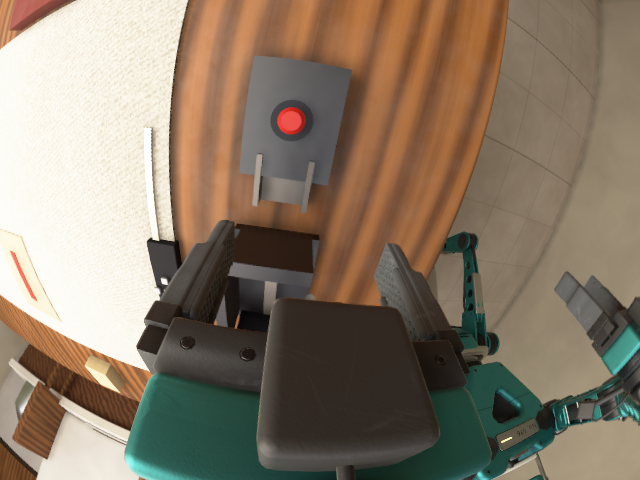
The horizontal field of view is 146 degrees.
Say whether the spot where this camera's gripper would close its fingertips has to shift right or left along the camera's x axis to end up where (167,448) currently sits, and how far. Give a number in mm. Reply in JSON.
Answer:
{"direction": "left", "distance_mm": 26}

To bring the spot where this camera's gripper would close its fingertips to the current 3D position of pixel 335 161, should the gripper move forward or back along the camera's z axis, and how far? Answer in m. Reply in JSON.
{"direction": "forward", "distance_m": 0.124}

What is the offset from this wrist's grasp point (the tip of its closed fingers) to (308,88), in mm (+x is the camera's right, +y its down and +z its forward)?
(-5, -159, 62)

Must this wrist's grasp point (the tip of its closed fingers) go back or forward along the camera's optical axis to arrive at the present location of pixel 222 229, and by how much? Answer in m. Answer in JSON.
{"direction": "back", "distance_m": 0.025}

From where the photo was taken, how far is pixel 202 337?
0.063 metres

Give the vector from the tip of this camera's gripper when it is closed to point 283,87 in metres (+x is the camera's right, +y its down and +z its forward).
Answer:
(-0.030, -0.160, 0.060)

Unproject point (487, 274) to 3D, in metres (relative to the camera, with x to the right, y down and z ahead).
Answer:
(1.135, 0.234, 1.425)

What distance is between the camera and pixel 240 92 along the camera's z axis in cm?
23.5

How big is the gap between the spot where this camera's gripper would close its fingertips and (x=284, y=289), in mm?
214

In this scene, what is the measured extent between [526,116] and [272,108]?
1438 millimetres

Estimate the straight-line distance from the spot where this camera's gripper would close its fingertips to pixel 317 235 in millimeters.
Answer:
171

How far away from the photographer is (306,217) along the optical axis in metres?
0.317

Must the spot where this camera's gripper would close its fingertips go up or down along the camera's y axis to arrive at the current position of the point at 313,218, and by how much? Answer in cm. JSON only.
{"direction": "up", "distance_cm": 3.4}

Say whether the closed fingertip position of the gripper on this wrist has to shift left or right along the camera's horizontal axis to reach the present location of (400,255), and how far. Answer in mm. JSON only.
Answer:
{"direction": "right", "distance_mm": 55}

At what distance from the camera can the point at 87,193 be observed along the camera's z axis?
0.269m

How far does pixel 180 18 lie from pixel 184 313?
31.4 centimetres

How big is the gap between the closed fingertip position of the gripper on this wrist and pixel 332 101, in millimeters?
164

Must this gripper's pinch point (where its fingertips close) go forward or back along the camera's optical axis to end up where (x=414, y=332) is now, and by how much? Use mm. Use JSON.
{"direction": "back", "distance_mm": 53}

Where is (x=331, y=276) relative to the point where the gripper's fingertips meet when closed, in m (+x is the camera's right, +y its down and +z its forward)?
(0.024, 0.047, 0.209)

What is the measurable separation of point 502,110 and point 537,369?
68.83 inches
